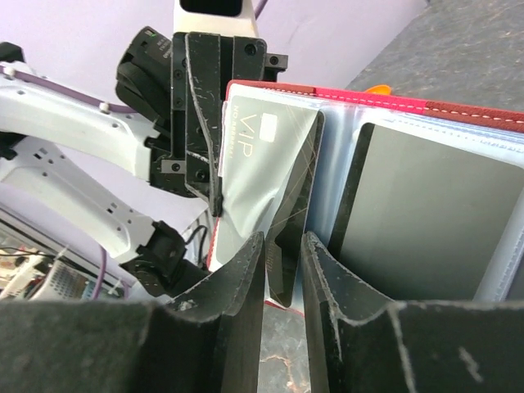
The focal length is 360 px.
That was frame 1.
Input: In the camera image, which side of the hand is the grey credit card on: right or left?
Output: right
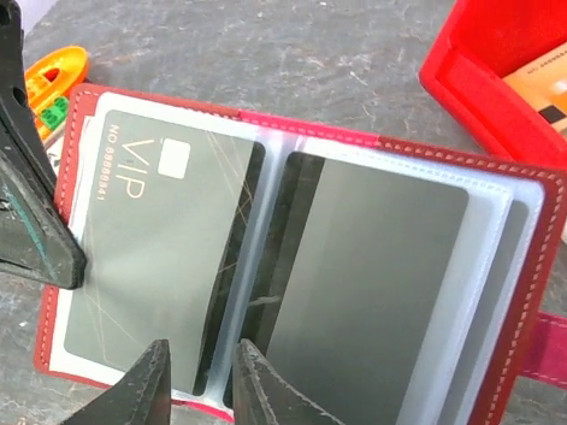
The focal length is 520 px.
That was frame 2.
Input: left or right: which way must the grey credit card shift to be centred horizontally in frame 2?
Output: right
